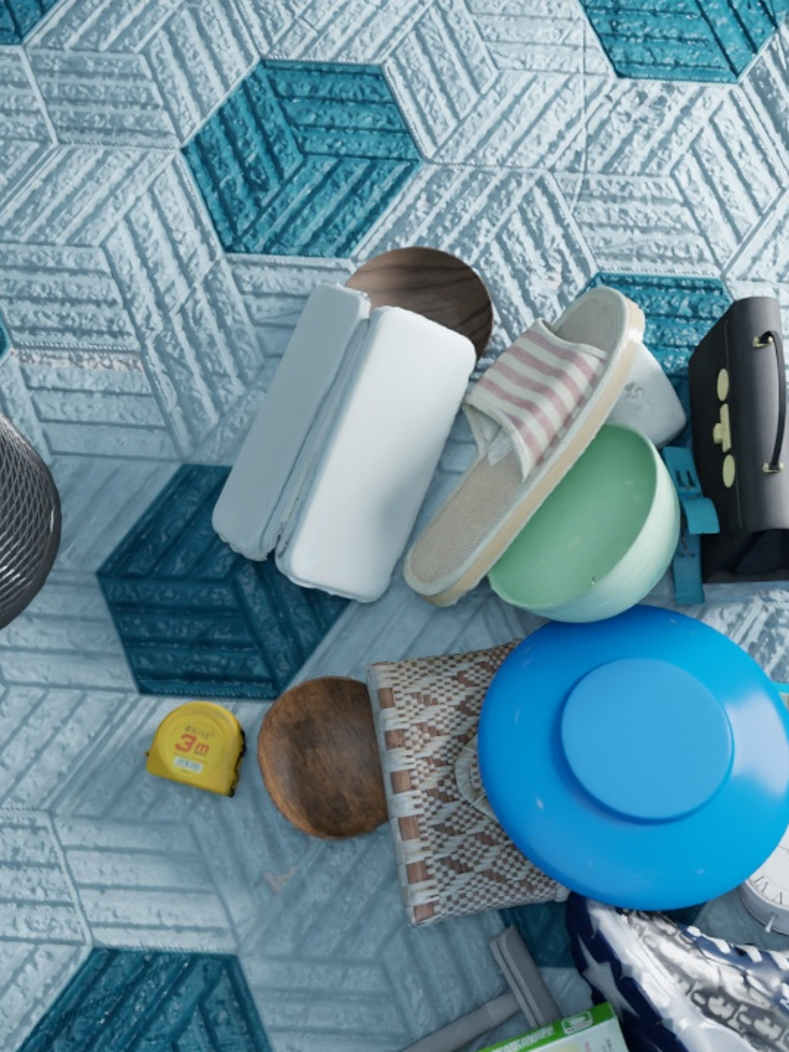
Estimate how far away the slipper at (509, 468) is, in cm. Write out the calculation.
Opposite edges: (627, 298), (404, 580)
True size across the view ≈ 25.7 cm
Size in pixels = √((627 - 404)² + (580 - 298)²) = 360 px
Focal length ≈ 1350 px
Depth = focal length · true size / size in pixels = 1350 · 25.7 / 360 = 96.4 cm
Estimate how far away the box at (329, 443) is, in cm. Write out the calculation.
Opposite edges: (412, 311), (294, 583)
True size across the view ≈ 21.6 cm
Size in pixels = √((412 - 294)² + (583 - 311)²) = 296 px
Depth = focal length · true size / size in pixels = 1350 · 21.6 / 296 = 98.5 cm
